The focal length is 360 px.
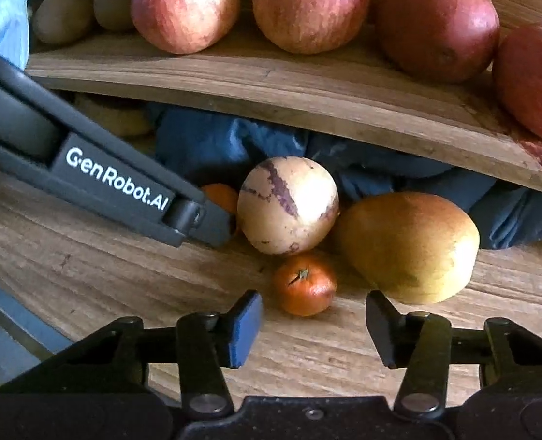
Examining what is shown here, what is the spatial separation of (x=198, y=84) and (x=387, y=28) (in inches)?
4.04

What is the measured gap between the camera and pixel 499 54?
134mm

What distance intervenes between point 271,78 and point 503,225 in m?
0.150

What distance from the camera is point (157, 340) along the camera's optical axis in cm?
8.9

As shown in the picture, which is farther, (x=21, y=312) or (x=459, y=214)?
(x=21, y=312)

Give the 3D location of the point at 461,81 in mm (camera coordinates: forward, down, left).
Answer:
(155, -71, -95)

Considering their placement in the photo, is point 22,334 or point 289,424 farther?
point 22,334

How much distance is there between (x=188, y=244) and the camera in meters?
0.202

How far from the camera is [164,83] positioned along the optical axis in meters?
0.186

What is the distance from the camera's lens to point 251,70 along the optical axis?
183 mm

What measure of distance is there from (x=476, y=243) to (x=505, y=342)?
0.079 m

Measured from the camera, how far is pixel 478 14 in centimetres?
12.6

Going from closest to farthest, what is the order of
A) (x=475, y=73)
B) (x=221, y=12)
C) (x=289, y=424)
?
(x=289, y=424)
(x=475, y=73)
(x=221, y=12)

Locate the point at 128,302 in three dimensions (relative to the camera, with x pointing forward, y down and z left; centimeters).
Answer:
(18.3, 4.5, 7.8)

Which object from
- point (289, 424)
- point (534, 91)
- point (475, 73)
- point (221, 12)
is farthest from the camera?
point (221, 12)

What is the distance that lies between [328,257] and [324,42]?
11.3cm

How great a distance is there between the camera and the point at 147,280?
0.623 feet

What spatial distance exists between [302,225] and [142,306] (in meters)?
0.097

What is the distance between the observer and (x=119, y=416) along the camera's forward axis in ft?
0.168

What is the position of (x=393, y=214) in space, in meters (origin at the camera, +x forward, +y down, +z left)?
(0.149, -0.002, -0.053)

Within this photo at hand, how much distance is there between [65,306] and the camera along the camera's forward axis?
0.182 m

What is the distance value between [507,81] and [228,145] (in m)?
0.146
